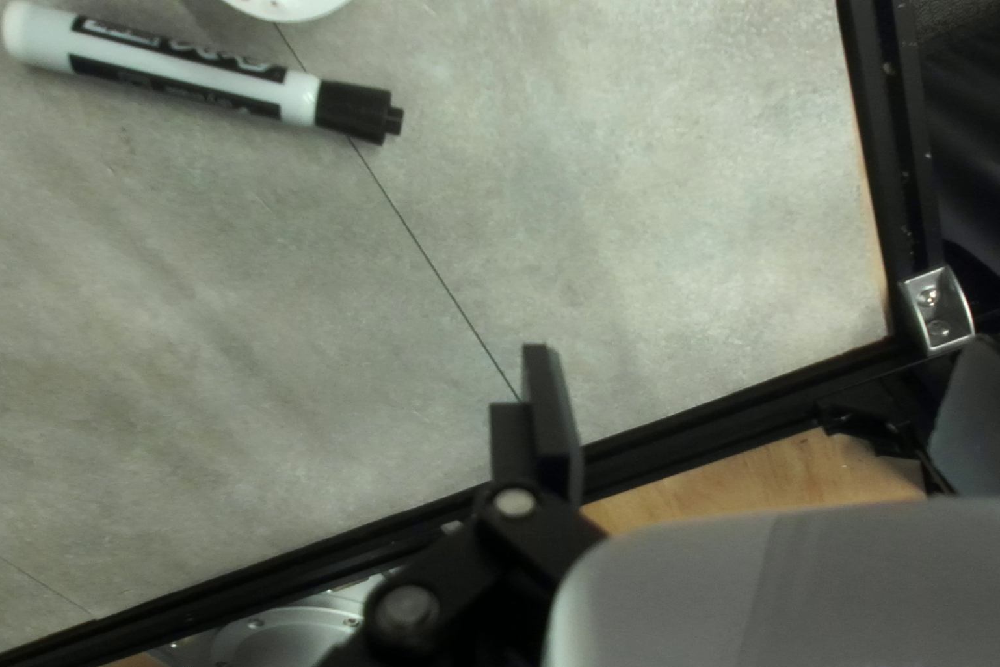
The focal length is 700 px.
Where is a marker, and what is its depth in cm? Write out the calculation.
Location: (57, 40)
Edge pixels: (195, 99), (207, 49)
Size in the image = sqrt((207 - 195)^2 + (99 - 49)^2) = 51 px
Physical size: about 1.6 cm
Depth = focal length * physical size / size in the image = 700 * 1.6 / 51 = 22.0 cm
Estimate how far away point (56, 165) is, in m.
0.25
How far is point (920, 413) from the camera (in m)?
0.28
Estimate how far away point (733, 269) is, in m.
0.28
